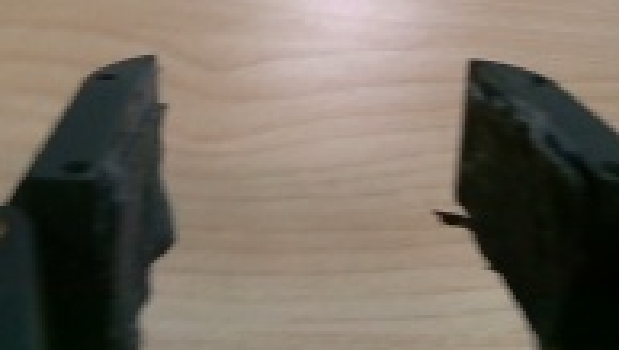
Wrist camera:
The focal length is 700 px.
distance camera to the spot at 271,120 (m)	0.171
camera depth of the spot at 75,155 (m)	0.074
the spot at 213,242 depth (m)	0.145
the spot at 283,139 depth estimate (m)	0.168
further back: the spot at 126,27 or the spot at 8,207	spot at 126,27
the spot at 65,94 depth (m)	0.162
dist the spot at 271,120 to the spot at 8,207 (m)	0.106
